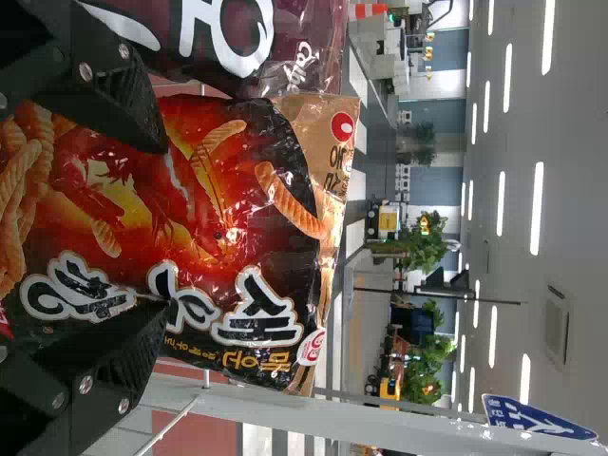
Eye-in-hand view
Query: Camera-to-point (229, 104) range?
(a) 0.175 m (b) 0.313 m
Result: (a)
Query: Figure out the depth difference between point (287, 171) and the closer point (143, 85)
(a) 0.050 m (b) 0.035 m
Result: (b)
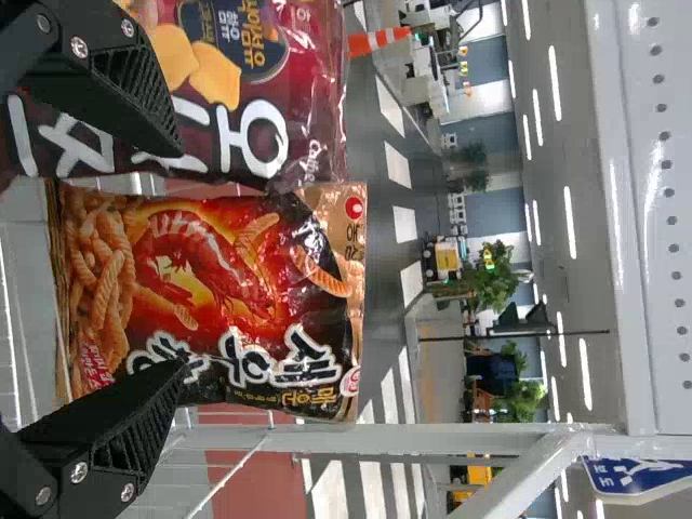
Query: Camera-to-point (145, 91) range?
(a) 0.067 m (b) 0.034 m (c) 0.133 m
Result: (c)
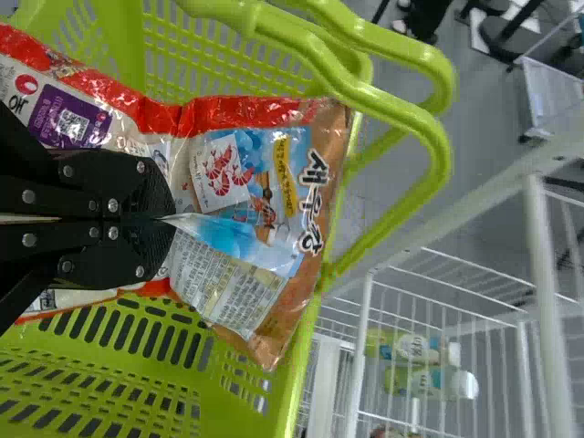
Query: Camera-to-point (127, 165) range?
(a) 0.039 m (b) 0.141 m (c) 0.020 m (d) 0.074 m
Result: (b)
